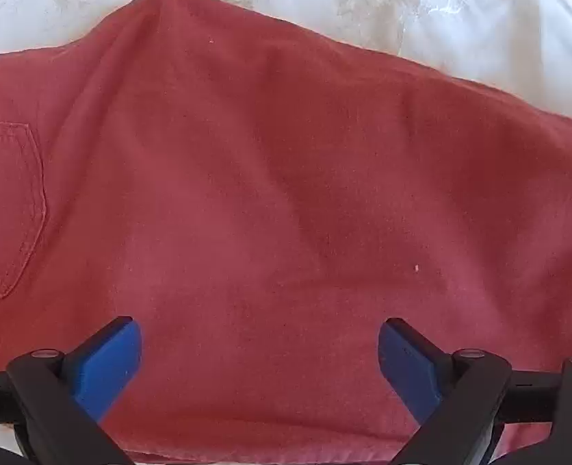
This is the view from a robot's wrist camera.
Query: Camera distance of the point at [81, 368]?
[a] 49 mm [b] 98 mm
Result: [b]
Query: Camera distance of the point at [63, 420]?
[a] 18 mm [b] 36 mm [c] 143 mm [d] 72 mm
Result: [d]
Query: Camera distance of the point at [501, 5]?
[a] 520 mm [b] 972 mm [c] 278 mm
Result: [c]
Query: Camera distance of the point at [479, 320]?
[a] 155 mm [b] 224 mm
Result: [b]
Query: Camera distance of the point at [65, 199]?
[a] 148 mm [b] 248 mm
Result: [b]
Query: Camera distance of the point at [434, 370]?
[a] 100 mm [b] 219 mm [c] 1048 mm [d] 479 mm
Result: [a]
